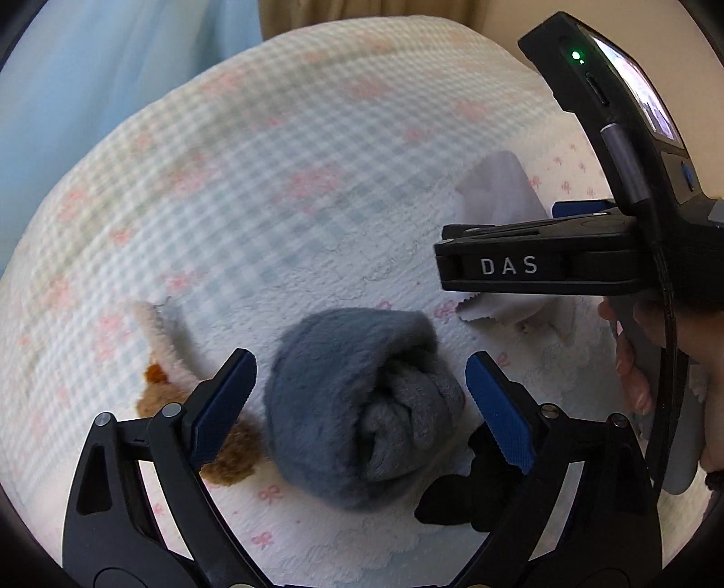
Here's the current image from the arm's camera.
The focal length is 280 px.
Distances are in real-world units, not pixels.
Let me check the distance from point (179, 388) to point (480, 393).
~135 millimeters
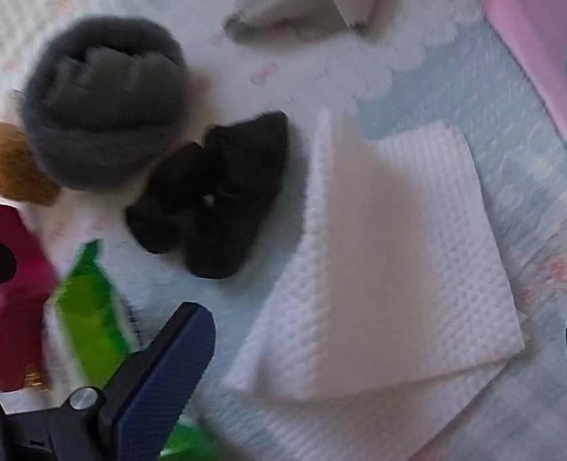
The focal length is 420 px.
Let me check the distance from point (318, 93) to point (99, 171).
~111 millimeters
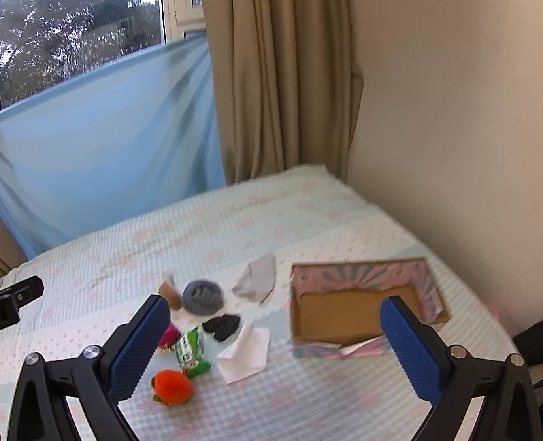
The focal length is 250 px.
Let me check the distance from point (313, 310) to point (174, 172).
~828 millimeters
